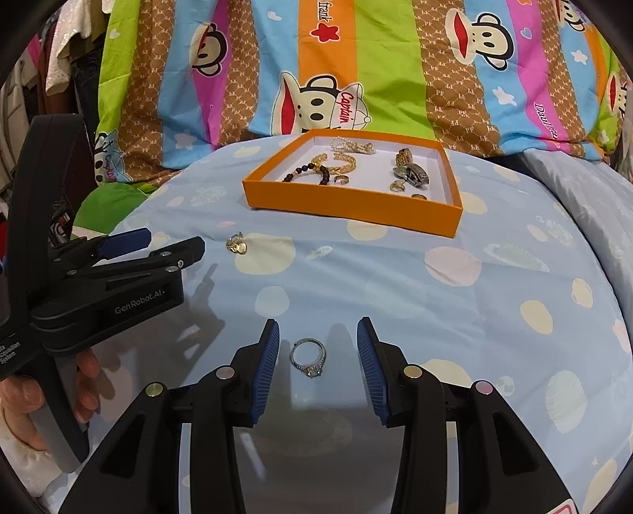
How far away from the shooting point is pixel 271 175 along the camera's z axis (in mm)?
273

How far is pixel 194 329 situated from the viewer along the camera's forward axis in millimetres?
154

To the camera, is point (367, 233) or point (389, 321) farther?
point (367, 233)

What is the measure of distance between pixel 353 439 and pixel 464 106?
58.7 centimetres

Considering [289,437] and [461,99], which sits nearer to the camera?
[289,437]

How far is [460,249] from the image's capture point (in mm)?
182

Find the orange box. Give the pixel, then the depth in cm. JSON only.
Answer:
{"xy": [356, 206], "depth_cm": 20.6}

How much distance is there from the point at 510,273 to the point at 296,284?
177mm

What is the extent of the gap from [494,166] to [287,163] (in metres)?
0.34

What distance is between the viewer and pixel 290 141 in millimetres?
404

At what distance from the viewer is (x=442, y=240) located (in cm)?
19.1

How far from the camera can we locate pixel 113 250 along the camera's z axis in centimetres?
15.1

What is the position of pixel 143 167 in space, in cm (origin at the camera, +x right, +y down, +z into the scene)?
(-46.7, -26.5, 49.1)

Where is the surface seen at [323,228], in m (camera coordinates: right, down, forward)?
(0.004, -0.033, 0.214)

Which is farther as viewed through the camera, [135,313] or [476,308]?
[476,308]

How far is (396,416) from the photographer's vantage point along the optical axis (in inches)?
2.48

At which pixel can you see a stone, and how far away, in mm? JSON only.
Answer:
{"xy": [309, 358], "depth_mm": 134}

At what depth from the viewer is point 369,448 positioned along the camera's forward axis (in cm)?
9.4

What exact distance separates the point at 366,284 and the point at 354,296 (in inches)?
0.52
